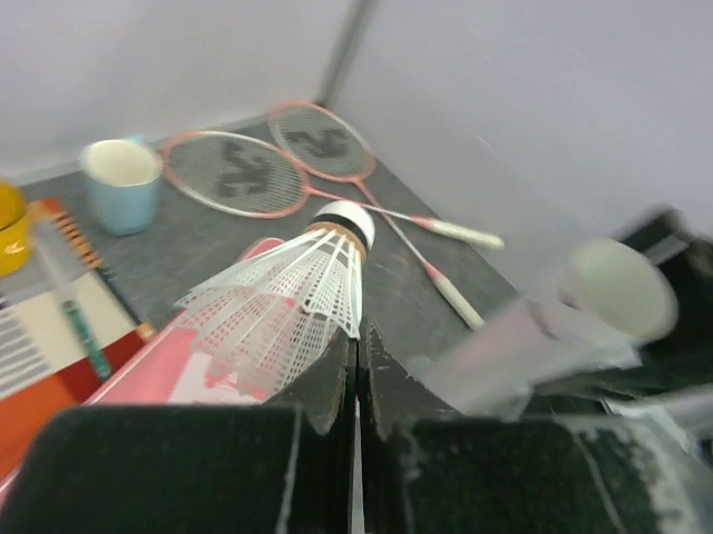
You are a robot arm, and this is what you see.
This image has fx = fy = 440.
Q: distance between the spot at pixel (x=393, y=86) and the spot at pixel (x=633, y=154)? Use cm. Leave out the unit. 45.8
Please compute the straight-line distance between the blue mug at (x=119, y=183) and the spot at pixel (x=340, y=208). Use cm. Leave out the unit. 47.4
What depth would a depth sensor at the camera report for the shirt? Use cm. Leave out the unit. not in view
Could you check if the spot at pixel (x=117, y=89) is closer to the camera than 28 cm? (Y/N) N
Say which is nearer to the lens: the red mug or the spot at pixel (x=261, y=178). red mug not visible
